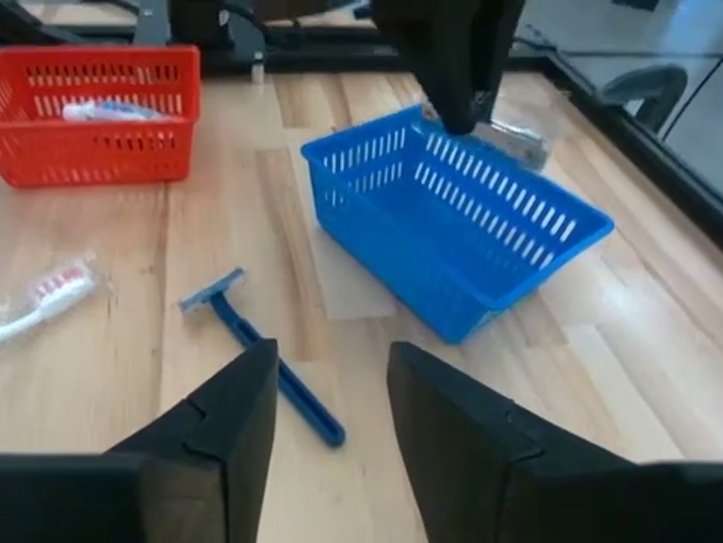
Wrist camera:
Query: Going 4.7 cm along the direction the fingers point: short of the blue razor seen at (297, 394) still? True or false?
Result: true
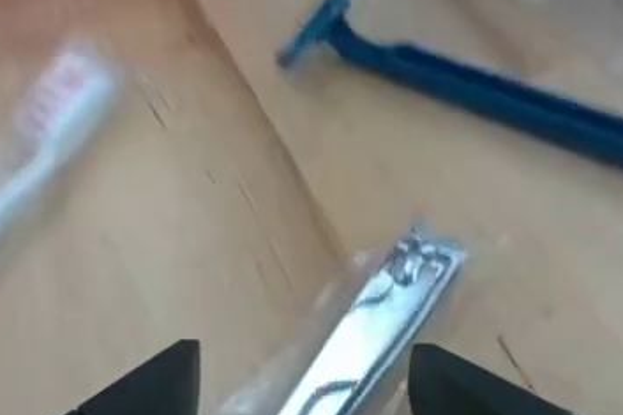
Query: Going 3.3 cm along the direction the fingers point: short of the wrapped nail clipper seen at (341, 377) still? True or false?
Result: false
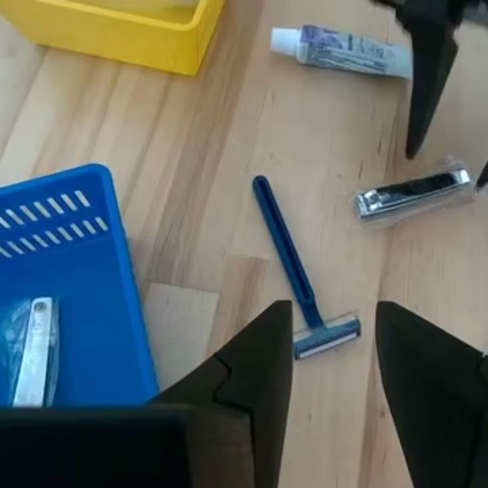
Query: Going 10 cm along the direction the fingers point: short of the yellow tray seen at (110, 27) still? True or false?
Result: true
